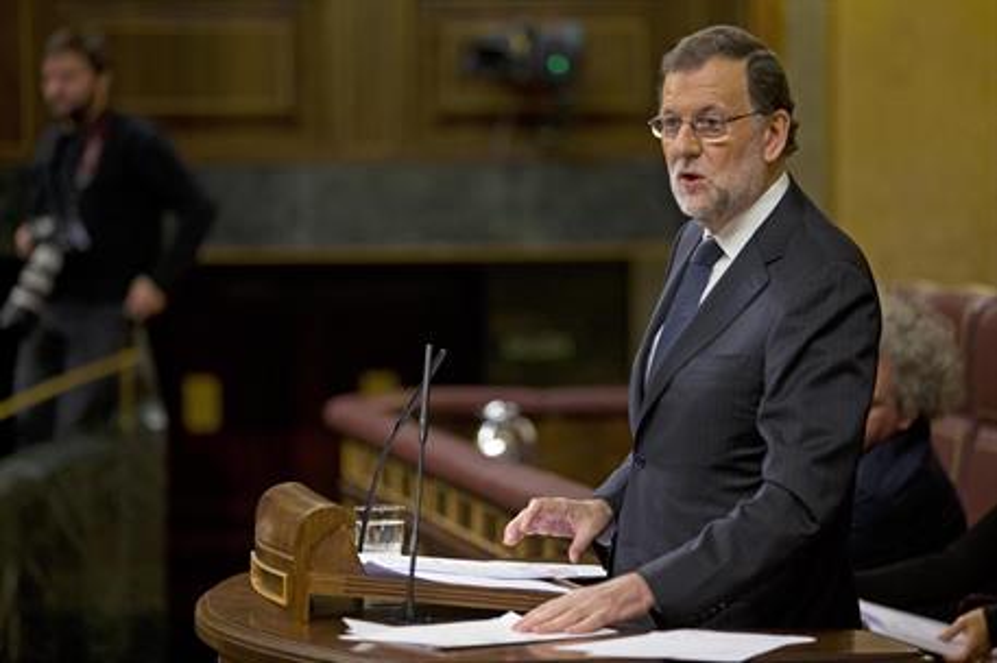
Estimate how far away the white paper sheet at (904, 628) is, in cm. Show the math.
Edge pixels: (859, 613), (963, 646)
True size across the line of sight ≈ 17.6 cm
Size in pixels = √((963 − 859)² + (646 − 613)²) = 109 px
Focal length ≈ 4890 px
Distance = focal length × true size / size in pixels = 4890 × 17.6 / 109 = 789.6 cm
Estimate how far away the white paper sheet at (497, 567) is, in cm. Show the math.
Edge pixels: (361, 561), (606, 575)
True size across the line of sight ≈ 29.3 cm
Size in pixels = √((606 − 361)² + (575 − 561)²) = 245 px
Distance = focal length × true size / size in pixels = 4890 × 29.3 / 245 = 584.8 cm
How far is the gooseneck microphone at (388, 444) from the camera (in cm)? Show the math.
Edge pixels: (441, 348), (357, 543)
True size across the line of sight ≈ 25.8 cm
Size in pixels = √((441 − 357)² + (543 − 348)²) = 212 px
Distance = focal length × true size / size in pixels = 4890 × 25.8 / 212 = 595.1 cm
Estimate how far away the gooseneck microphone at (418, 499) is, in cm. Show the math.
Edge pixels: (429, 343), (409, 621)
True size across the line of sight ≈ 31.3 cm
Size in pixels = √((429 − 409)² + (621 − 343)²) = 279 px
Distance = focal length × true size / size in pixels = 4890 × 31.3 / 279 = 548.6 cm
